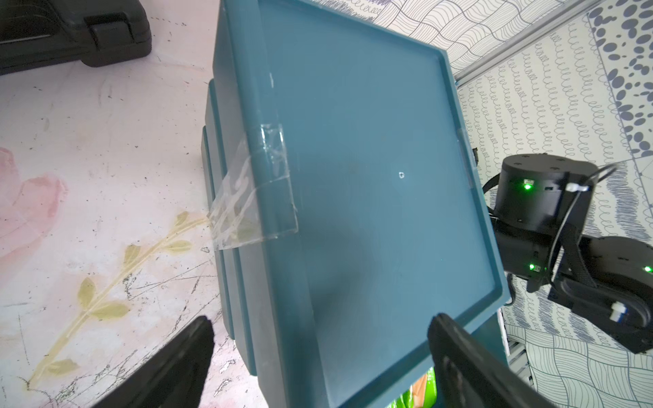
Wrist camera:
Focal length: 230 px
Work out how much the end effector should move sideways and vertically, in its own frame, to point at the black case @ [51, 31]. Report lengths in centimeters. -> Move the gripper 25.3 cm left and 12.2 cm up.
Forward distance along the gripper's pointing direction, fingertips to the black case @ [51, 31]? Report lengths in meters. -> The black case @ [51, 31]: 0.194 m.
